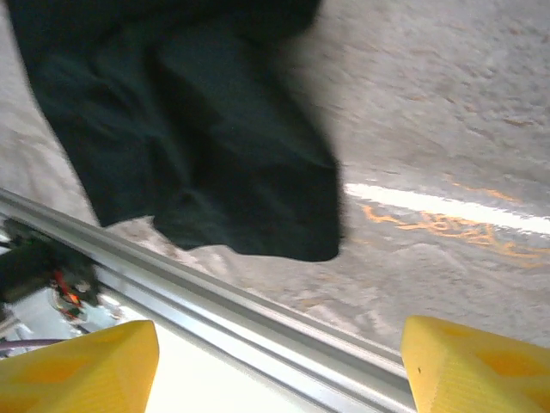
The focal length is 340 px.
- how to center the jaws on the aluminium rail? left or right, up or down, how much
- right: 0.045 m, down: 0.116 m
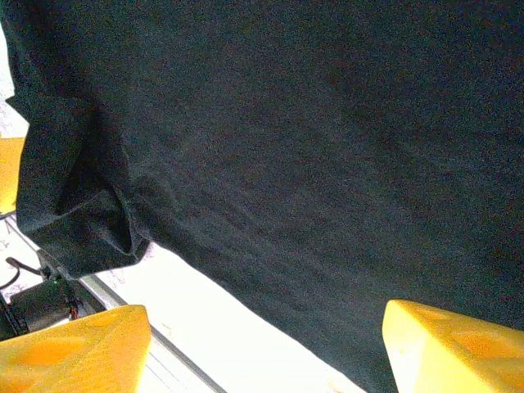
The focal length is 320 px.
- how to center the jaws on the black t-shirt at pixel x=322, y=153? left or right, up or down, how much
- right: 0.023 m, up: 0.032 m
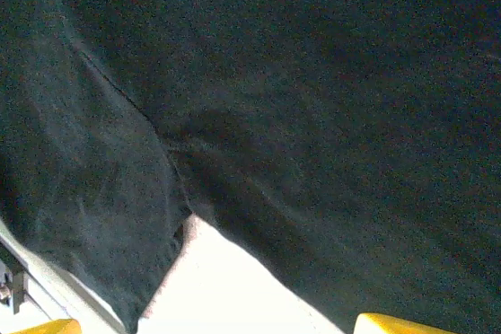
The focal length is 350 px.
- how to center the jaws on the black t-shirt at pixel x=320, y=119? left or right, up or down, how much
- right: 0.033 m, up: 0.047 m
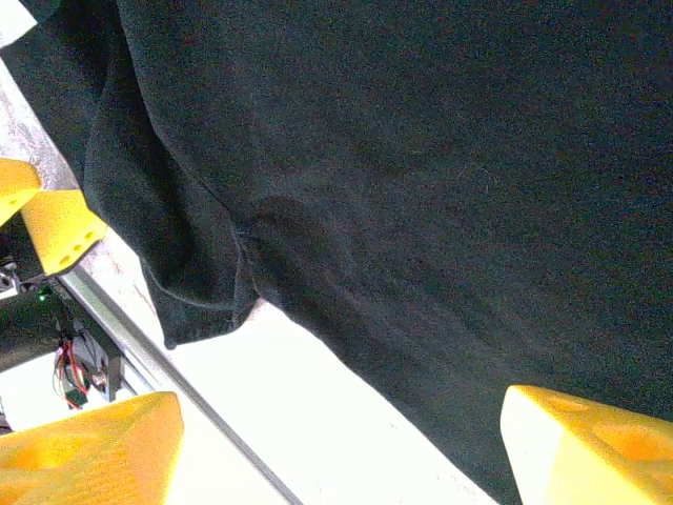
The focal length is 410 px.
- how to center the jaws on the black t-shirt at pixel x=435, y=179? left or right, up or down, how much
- right: 0.029 m, up: 0.038 m
